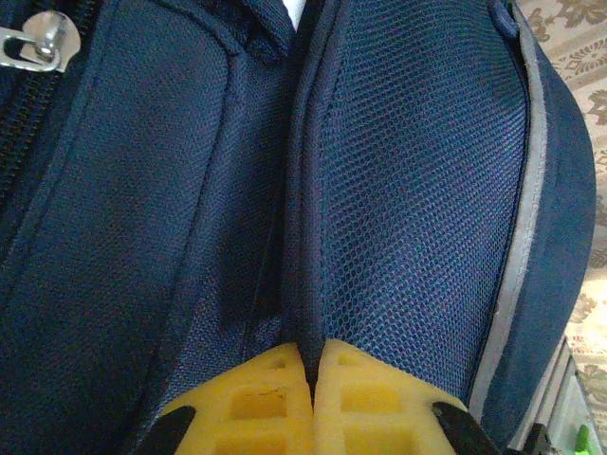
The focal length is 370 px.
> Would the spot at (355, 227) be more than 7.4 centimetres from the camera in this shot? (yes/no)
yes
